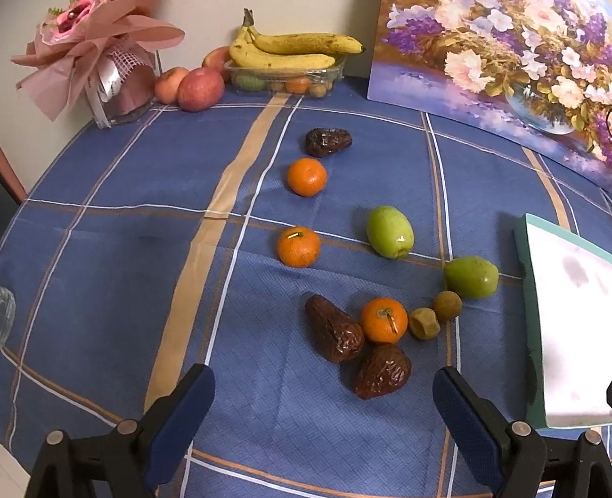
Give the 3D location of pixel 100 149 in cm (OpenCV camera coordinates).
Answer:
(-33.1, -17.1, 36.3)

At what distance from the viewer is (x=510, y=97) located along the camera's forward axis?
34.2 centimetres

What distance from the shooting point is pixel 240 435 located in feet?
0.550

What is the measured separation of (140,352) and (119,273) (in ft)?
0.283

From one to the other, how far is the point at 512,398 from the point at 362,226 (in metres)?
0.212

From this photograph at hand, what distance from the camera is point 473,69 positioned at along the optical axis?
33.3 centimetres

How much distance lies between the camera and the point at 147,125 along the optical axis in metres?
0.387

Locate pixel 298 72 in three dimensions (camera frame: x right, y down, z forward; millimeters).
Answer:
(-14, -266, 378)

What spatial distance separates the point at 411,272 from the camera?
0.242m

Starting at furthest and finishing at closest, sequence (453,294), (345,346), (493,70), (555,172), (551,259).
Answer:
(555,172) > (493,70) > (551,259) > (453,294) > (345,346)

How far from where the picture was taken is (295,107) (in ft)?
1.280

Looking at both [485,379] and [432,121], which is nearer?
[485,379]

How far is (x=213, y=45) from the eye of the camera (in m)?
0.429

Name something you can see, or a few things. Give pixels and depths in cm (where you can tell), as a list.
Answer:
- plastic punnet [284, 82]: 40.5 cm
- pink bouquet [100, 42]

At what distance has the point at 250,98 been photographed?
0.413m

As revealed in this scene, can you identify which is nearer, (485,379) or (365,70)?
(485,379)

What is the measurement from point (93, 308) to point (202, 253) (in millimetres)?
124

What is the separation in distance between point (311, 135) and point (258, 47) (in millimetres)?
238
